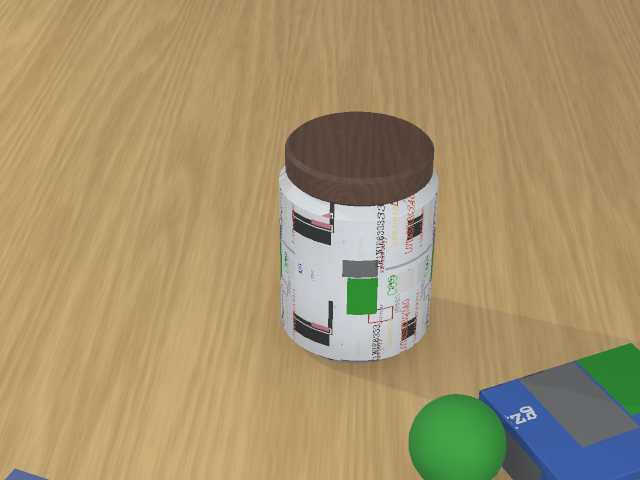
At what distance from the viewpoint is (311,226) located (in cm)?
54.1

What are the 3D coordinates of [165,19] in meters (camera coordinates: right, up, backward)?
(-0.130, 0.186, -0.967)

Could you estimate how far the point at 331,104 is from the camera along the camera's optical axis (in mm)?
833

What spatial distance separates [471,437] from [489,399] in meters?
0.039

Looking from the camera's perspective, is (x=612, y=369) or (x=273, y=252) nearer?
(x=612, y=369)

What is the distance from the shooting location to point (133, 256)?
66.5cm

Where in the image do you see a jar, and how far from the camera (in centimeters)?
(357,235), 53.5 centimeters

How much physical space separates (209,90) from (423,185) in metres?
0.346

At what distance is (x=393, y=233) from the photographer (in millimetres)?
538

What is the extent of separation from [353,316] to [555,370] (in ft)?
0.327

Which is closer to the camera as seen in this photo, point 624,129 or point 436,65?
point 624,129

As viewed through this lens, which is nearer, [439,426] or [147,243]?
[439,426]

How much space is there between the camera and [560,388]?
0.525m

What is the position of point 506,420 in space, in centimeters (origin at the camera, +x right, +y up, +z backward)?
(8.2, -8.0, -50.7)

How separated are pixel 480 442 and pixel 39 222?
1.090 feet

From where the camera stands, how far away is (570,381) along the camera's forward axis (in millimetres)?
529

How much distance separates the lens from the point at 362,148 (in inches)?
21.58

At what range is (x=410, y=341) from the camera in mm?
583
